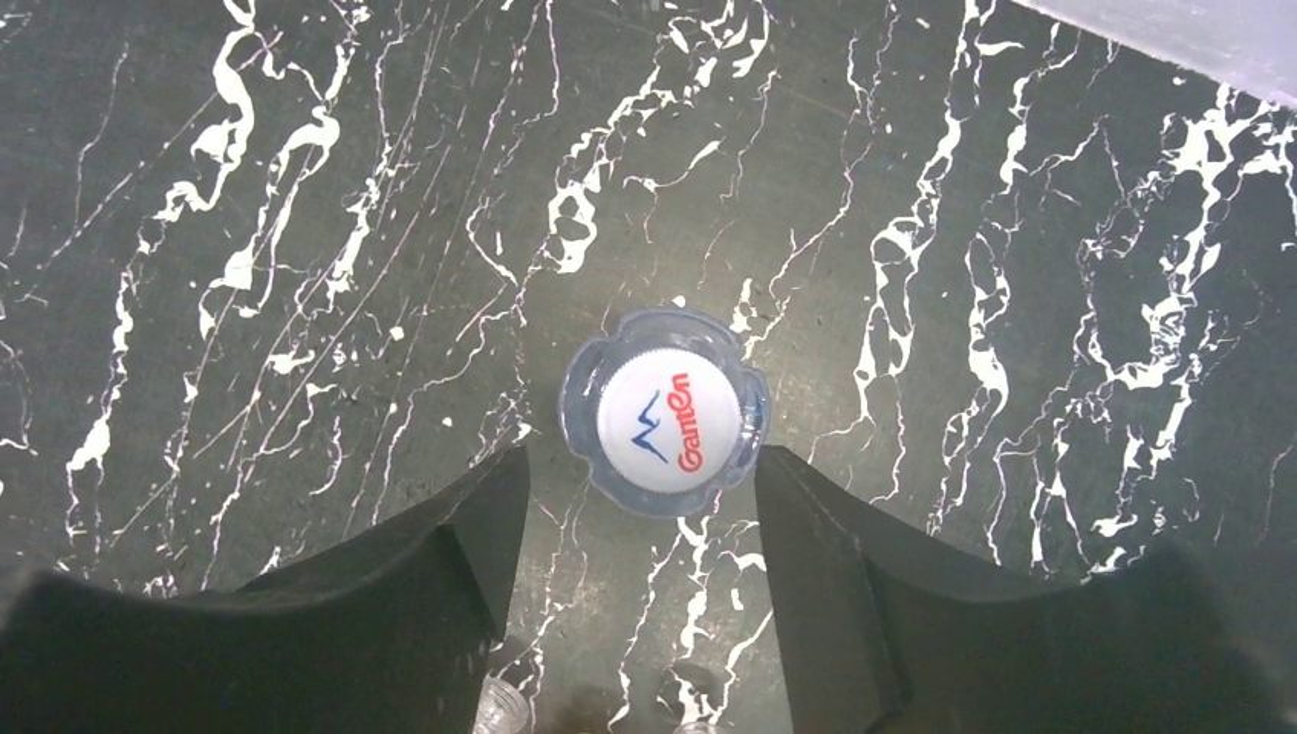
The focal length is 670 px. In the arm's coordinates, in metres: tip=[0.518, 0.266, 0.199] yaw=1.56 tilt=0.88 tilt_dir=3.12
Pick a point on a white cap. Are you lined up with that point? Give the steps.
White cap: at (666, 413)
Spot straight below the gripper: (641, 458)
Gap right in the picture: about 0.005 m
Gap up in the picture: about 0.011 m
Picture right, in the arm's axes = (cos(yaw), sin(yaw)) = (cos(1.56), sin(1.56)) = (0.011, 1.000)
Picture up, in the arm's axes = (-sin(yaw), cos(yaw)) = (-1.000, 0.011)
Move = gap right * picture right + gap up * picture up = 0.005 * (0.011, 1.000) + 0.011 * (-1.000, 0.011) = (-0.011, 0.005) m
Target = tip + move = (0.518, 0.266) + (-0.011, 0.005) = (0.507, 0.271) m
Distance to move = sqrt((-0.011)^2 + 0.005^2) = 0.012 m
Lined up (within 0.02 m)? 0.012 < 0.02, so yes
